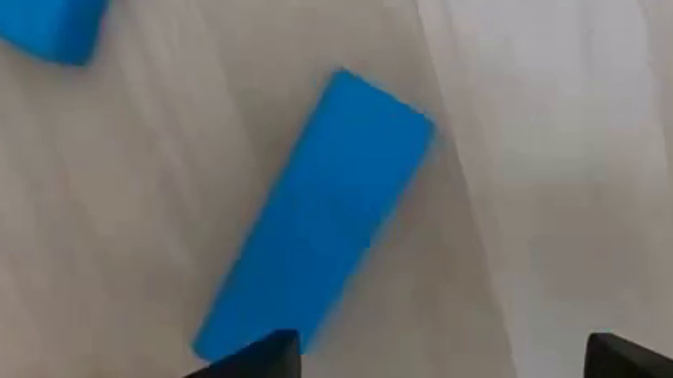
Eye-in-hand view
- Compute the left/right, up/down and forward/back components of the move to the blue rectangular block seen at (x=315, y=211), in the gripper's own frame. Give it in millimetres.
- It's 29 millimetres left, 23 millimetres up and 21 millimetres forward in the gripper's frame.
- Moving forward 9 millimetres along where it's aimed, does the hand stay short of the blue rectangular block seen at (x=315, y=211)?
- yes
